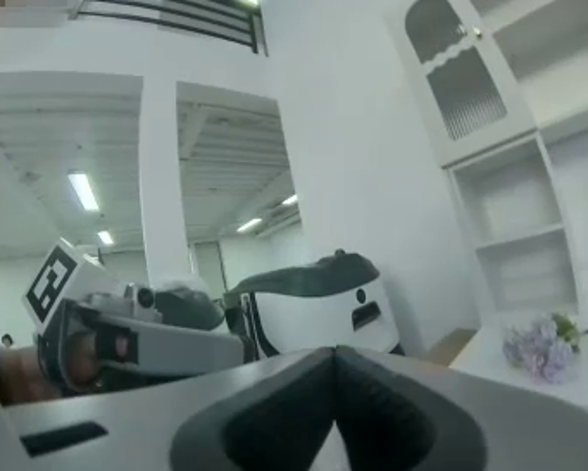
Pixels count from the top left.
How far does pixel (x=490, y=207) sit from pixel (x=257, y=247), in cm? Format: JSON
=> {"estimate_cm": 466}
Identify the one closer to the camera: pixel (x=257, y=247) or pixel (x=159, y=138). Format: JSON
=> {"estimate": "pixel (x=159, y=138)"}
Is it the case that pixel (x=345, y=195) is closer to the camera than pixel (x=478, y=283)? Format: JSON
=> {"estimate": false}
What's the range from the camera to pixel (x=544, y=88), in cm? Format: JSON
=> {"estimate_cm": 54}
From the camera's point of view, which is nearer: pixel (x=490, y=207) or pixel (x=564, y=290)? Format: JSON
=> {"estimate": "pixel (x=564, y=290)"}
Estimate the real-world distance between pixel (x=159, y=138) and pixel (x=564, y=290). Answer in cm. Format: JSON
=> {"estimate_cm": 196}
